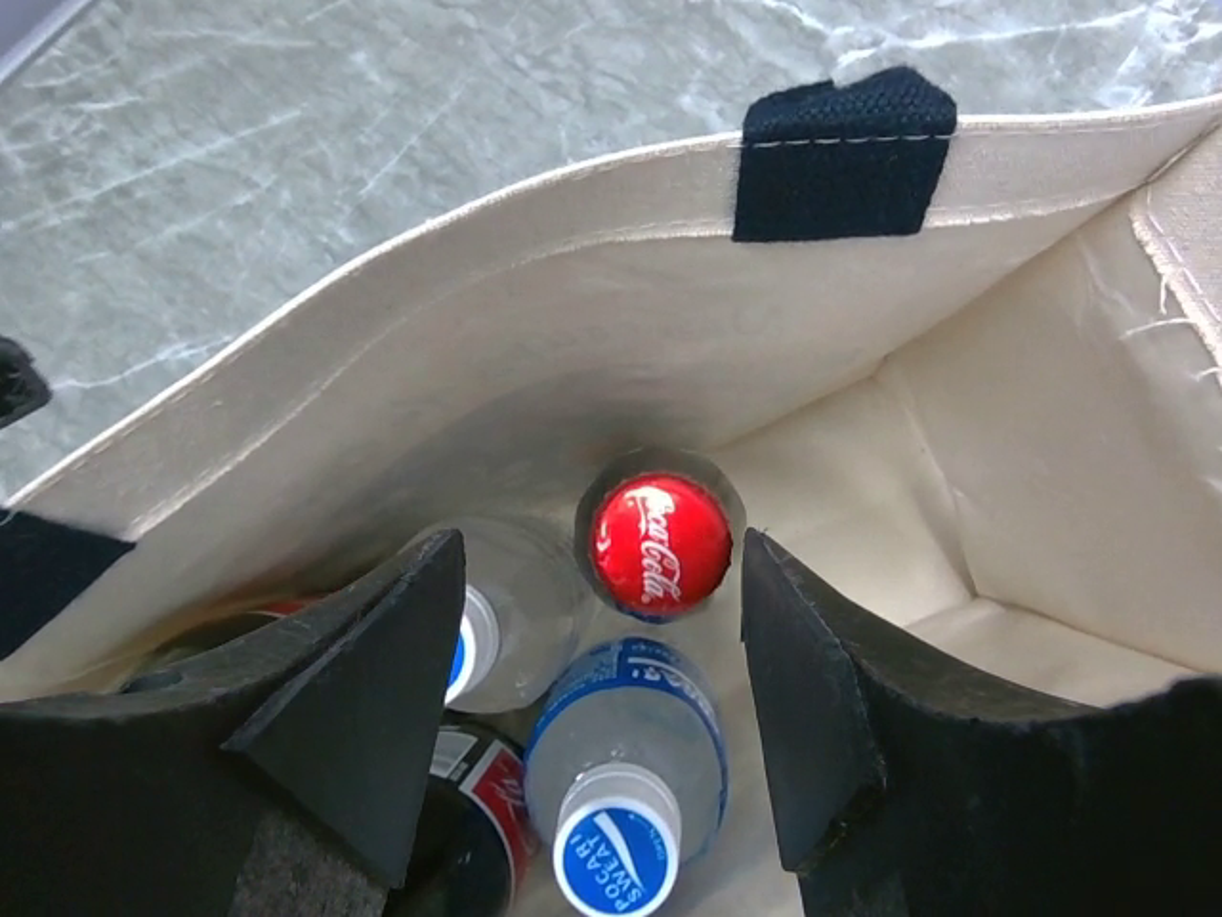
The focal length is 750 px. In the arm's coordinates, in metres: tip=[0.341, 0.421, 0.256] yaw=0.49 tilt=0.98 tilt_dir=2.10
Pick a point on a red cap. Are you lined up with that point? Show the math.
Red cap: at (659, 539)
Where the gripper would land if it went straight down: (598, 547)
Gap right in the image ≈ 0.012 m
Gap up in the image ≈ 0.001 m
Image right, in the arm's axes = (cos(yaw), sin(yaw)) = (cos(0.49), sin(0.49)) = (0.882, 0.471)
Image up, in the arm's axes = (-sin(yaw), cos(yaw)) = (-0.471, 0.882)
Move = gap right × image right + gap up × image up = 0.012 × (0.882, 0.471) + 0.001 × (-0.471, 0.882) = (0.010, 0.007) m
Goal = tip + move = (0.341, 0.421) + (0.010, 0.007) = (0.351, 0.428) m
Length of the move = √(0.010² + 0.007²) = 0.012 m
Lined up (within 0.02 m)? 0.012 < 0.02, so yes
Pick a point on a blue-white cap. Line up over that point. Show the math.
Blue-white cap: at (621, 826)
Where the gripper would land if it went straight down: (598, 547)
Gap right in the image ≈ 0.002 m
Gap up in the image ≈ -0.064 m
Image right, in the arm's axes = (cos(yaw), sin(yaw)) = (cos(0.49), sin(0.49)) = (0.882, 0.471)
Image up, in the arm's axes = (-sin(yaw), cos(yaw)) = (-0.471, 0.882)
Move = gap right × image right + gap up × image up = 0.002 × (0.882, 0.471) + (-0.064) × (-0.471, 0.882) = (0.032, -0.056) m
Goal = tip + move = (0.341, 0.421) + (0.032, -0.056) = (0.373, 0.365) m
Length of the move = √(0.032² + (-0.056)²) = 0.064 m
Lined up already (within 0.02 m)? 0.064 ≥ 0.02, so no
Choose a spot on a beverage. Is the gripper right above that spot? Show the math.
Beverage: at (625, 755)
Where the gripper would land if it went straight down: (598, 547)
Gap right in the image ≈ 0.001 m
Gap up in the image ≈ -0.058 m
Image right, in the arm's axes = (cos(yaw), sin(yaw)) = (cos(0.49), sin(0.49)) = (0.882, 0.471)
Image up, in the arm's axes = (-sin(yaw), cos(yaw)) = (-0.471, 0.882)
Move = gap right × image right + gap up × image up = 0.001 × (0.882, 0.471) + (-0.058) × (-0.471, 0.882) = (0.028, -0.051) m
Goal = tip + move = (0.341, 0.421) + (0.028, -0.051) = (0.369, 0.370) m
Length of the move = √(0.028² + (-0.051)²) = 0.058 m
Lined up (within 0.02 m)? 0.058 ≥ 0.02, so no
